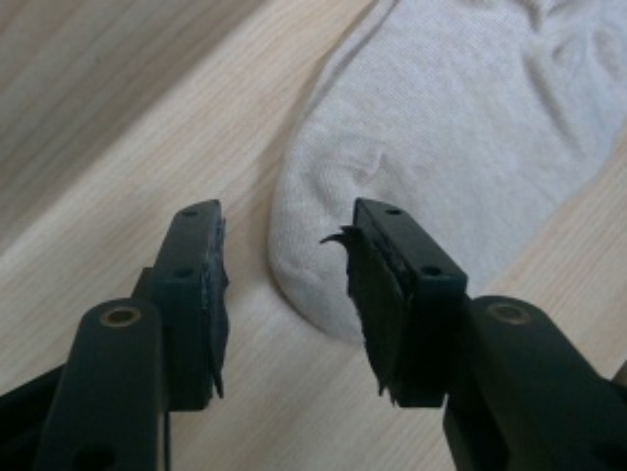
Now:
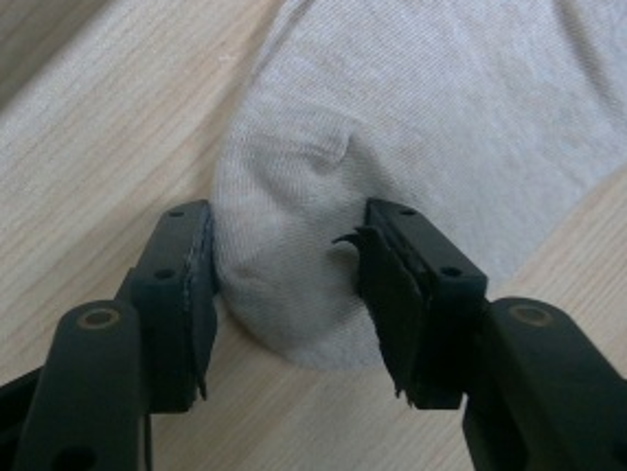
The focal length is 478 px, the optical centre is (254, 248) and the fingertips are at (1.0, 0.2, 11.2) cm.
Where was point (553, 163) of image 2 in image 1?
[530, 183]
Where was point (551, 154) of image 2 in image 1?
[528, 176]
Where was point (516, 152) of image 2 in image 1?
[501, 173]
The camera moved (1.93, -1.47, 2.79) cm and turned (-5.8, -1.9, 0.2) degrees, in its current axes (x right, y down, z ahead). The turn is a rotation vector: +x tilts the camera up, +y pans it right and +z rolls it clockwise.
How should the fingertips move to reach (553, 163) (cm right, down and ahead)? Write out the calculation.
Match in image 1: (530, 183)
Lens distortion: small
Corrected for the turn = (530, 183) rotated by (5.8, 1.9, -0.2) degrees = (557, 130)
Parallax in y = 130 - 163 = -33 px
Pixels from centre = 130 - 248 = -118 px
Depth = (focal length * move down - pixels from centre * move ahead) / parallax = (478 * (-1.47) - (-118) * 2.79) / (-33) = (-702.66 - (-329.22)) / (-33) = -373.44 / (-33) = 11.3 cm
Right of the camera = (x - centre x) * depth / focal length = (553 - 254) * 11.3 / 478 = 7.1 cm
Down from the camera = (y - centre y) * depth / focal length = (163 - 248) * 11.3 / 478 = -2.0 cm
Offset = (right, down, depth) - fingertips = (7.1, -2.0, 11.3) - (1.0, 0.2, 11.2) = (6.1, -2.2, 0.1) cm
Is that point where the fingertips would close? no
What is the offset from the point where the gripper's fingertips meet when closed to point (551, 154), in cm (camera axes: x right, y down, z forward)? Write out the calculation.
Match in image 1: (528, 176)
Lens distortion: small
Corrected for the turn = (528, 176) rotated by (5.8, 1.9, -0.2) degrees = (555, 123)
Parallax in y = 123 - 154 = -31 px
Pixels from centre = 123 - 248 = -125 px
Depth = (focal length * move down - pixels from centre * move ahead) / parallax = (478 * (-1.47) - (-125) * 2.79) / (-31) = (-702.66 - (-348.75)) / (-31) = -353.91 / (-31) = 11.4 cm
Right of the camera = (x - centre x) * depth / focal length = (551 - 254) * 11.4 / 478 = 7.1 cm
Down from the camera = (y - centre y) * depth / focal length = (154 - 248) * 11.4 / 478 = -2.2 cm
Offset = (right, down, depth) - fingertips = (7.1, -2.2, 11.4) - (1.0, 0.2, 11.2) = (6.1, -2.4, 0.2) cm
Is that point where the fingertips would close? no
